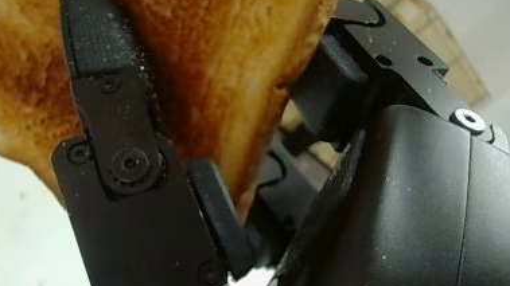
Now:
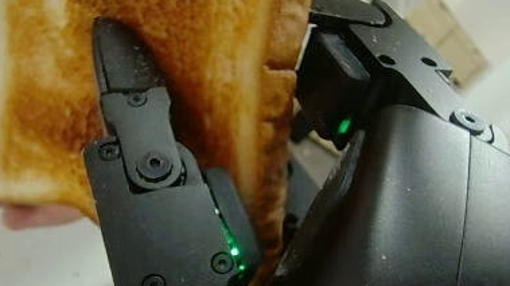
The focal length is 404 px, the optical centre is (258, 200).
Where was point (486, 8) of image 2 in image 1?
[490, 41]
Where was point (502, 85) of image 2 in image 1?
[500, 117]
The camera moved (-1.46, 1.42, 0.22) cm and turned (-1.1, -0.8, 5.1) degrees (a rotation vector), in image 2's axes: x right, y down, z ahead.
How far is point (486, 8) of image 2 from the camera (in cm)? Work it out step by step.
In image 1: (490, 41)
Lens distortion: small
Without the rotation = (490, 41) rotated by (1.1, 0.8, -5.1) degrees = (484, 10)
Parallax in x = 484 - 486 = -2 px, too small to triangulate
Estimated depth ≈ 270.4 cm
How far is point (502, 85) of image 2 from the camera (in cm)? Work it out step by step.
In image 1: (500, 117)
Lens distortion: small
Without the rotation = (500, 117) rotated by (1.1, 0.8, -5.1) degrees = (500, 86)
Parallax in x = 500 - 502 = -2 px, too small to triangulate
Estimated depth ≈ 302.1 cm
